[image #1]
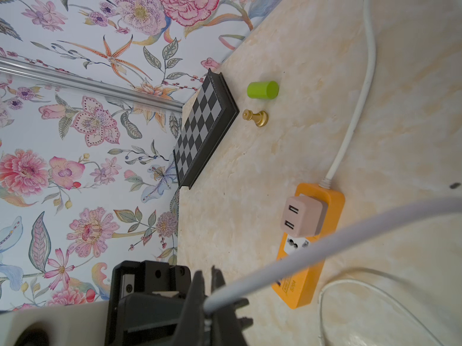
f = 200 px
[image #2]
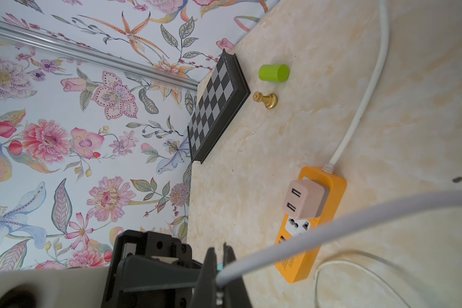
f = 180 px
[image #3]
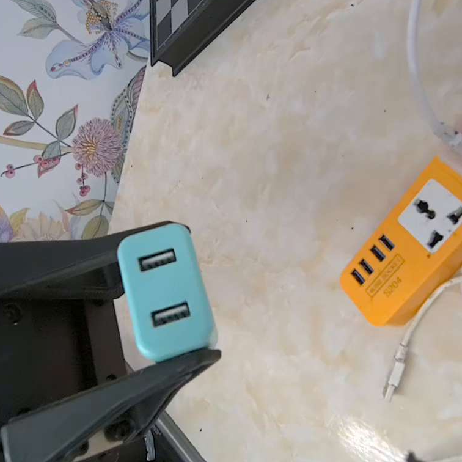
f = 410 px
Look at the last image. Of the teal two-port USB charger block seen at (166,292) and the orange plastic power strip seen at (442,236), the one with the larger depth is the orange plastic power strip.
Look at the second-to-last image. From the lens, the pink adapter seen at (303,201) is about 209 mm away.
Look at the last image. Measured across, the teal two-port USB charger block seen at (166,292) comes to 24 mm.
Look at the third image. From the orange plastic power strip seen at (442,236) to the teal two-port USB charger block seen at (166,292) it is 203 mm.
